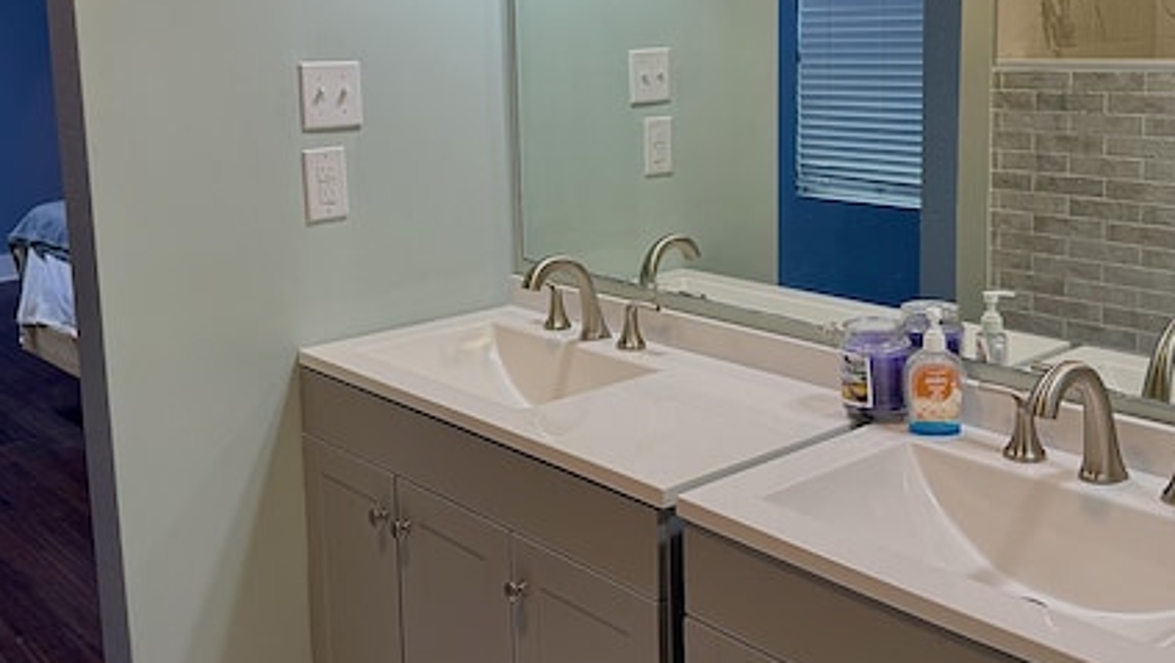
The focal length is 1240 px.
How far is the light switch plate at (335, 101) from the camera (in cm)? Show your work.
Edges: (331, 60), (331, 132)
Real size ≈ 12.5 cm
Size in the image = 132 - 60 = 72 px
Depth = focal length * real size / size in the image = 1240 * 12.5 / 72 = 215.3 cm
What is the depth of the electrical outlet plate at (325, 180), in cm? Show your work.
Edges: (323, 147), (328, 222)
Real size ≈ 13.2 cm
Size in the image = sqrt((328 - 323)^2 + (222 - 147)^2) = 75 px
Depth = focal length * real size / size in the image = 1240 * 13.2 / 75 = 218.2 cm
